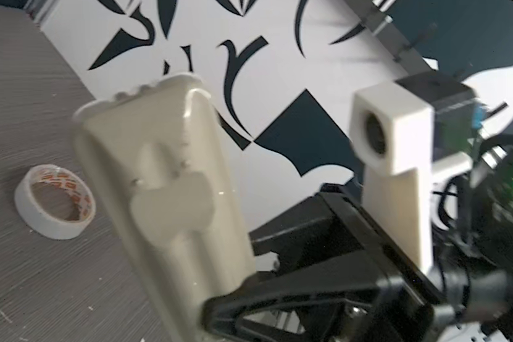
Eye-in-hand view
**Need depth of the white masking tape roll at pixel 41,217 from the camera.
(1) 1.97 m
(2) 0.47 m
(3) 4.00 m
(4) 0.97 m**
2

